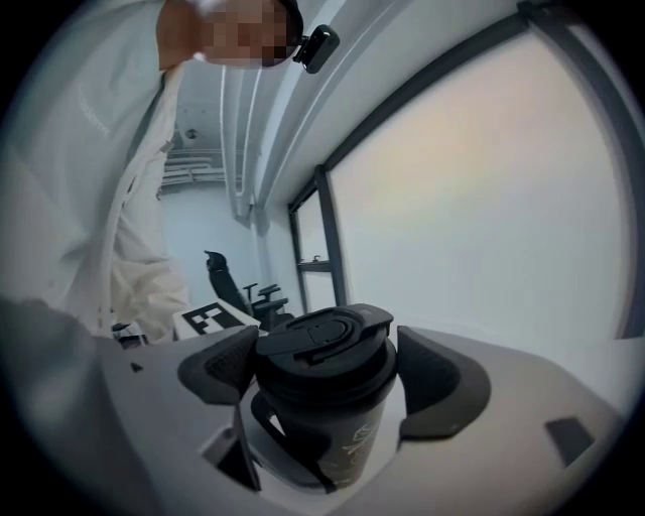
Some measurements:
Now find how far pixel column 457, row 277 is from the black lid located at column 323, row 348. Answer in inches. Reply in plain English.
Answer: Between the black lid located at column 323, row 348 and pixel column 457, row 277, the distance is 28.1 in.
